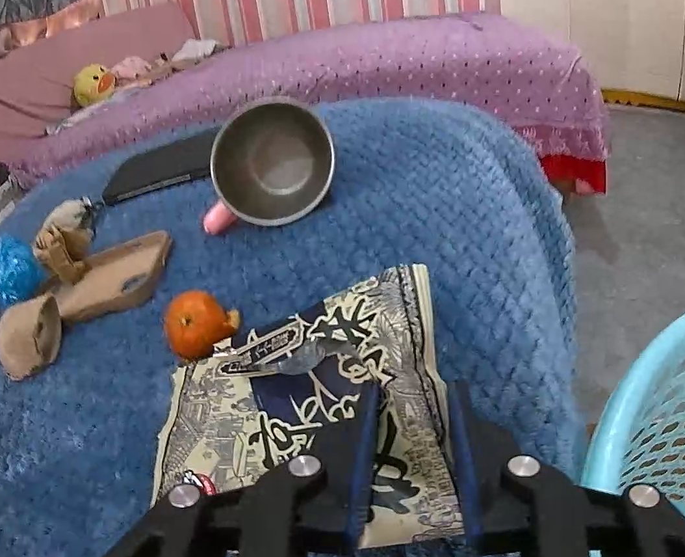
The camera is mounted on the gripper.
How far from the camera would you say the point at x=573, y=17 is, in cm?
159.9 centimeters.
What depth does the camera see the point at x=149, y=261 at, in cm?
26.5 centimeters.
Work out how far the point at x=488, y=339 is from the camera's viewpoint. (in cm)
15.6 centimeters.
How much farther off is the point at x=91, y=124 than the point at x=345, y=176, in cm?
94.1 centimeters.
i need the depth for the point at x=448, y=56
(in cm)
80.8 centimeters.
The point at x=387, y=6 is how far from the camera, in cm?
230.7 centimeters.
